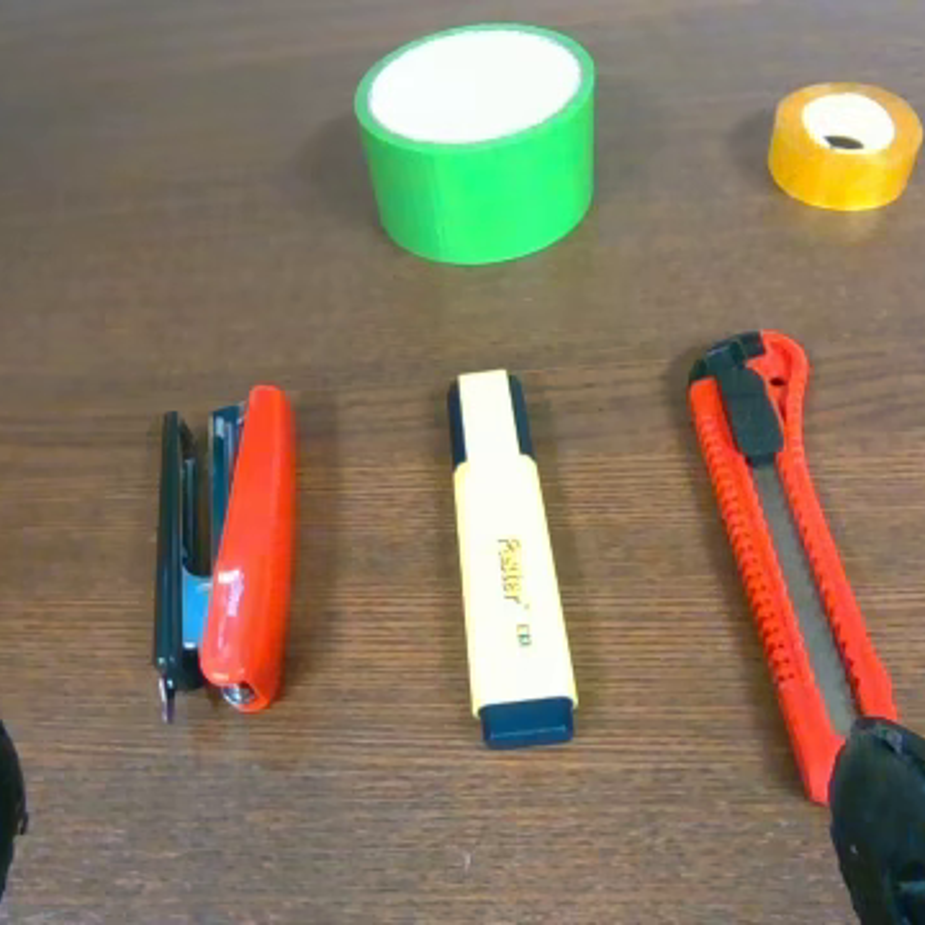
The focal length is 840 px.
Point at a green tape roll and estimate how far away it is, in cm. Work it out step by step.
Position in the image: (476, 98)
Edge pixels: (366, 143), (592, 143)
Size in pixels = 592 - 366 = 226 px
Real size ≈ 8.1 cm
Depth = focal length * real size / size in pixels = 840 * 8.1 / 226 = 30.1 cm
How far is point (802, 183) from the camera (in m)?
0.314
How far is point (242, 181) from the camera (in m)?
0.379
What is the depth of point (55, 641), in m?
0.245
